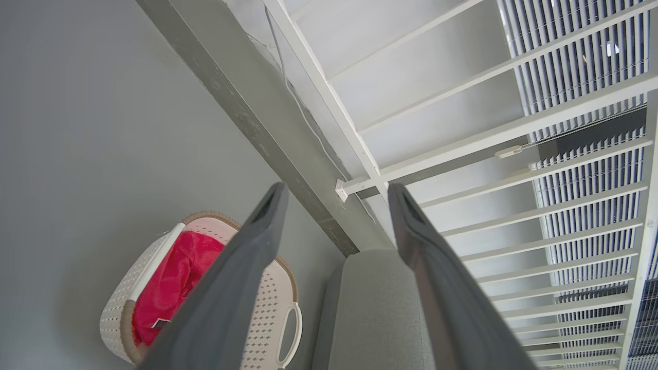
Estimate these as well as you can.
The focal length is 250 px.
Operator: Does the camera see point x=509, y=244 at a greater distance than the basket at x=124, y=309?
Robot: yes
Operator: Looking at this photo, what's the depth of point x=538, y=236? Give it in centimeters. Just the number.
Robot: 105.9
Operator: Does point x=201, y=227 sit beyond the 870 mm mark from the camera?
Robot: no
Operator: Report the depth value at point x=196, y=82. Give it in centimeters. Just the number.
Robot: 64.8
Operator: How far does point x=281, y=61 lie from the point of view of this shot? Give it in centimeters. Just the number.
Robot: 87.4
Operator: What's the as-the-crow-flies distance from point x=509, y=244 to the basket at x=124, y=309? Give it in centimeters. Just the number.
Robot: 135.8
